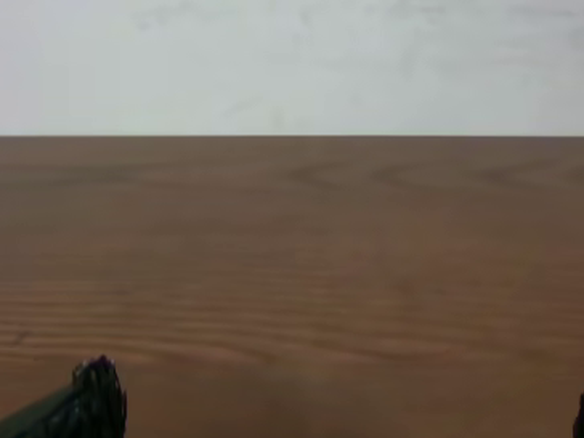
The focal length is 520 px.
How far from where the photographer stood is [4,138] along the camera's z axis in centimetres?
66.0

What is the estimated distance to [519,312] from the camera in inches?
13.70

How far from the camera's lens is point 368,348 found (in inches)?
12.98

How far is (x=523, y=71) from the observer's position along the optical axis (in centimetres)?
56.1

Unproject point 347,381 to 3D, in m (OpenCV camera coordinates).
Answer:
(0.034, 0.097, 0.310)

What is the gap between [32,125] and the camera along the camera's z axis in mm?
662

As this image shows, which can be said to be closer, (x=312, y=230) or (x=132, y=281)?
(x=132, y=281)

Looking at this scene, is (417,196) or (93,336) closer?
(93,336)

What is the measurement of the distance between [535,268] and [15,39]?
1.928 feet

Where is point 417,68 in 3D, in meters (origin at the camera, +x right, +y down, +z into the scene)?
(0.142, -0.169, 0.573)

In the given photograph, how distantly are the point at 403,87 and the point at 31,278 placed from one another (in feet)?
1.36

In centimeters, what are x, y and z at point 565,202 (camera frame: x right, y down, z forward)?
(26.0, -1.5, 46.9)

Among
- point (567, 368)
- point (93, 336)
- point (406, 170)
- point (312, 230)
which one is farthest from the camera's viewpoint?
point (406, 170)

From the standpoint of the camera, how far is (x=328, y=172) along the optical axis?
1.788 ft

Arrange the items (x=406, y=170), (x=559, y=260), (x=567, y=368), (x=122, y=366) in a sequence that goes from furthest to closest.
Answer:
(x=406, y=170), (x=559, y=260), (x=122, y=366), (x=567, y=368)

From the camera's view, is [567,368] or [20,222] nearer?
[567,368]

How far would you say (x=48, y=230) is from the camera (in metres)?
0.48

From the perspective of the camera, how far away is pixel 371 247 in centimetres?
42.4

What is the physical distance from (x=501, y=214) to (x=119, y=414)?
42.1 cm

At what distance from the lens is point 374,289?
0.38m

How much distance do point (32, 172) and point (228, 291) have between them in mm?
310

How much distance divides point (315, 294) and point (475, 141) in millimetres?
325

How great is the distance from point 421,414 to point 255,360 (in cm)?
10.6
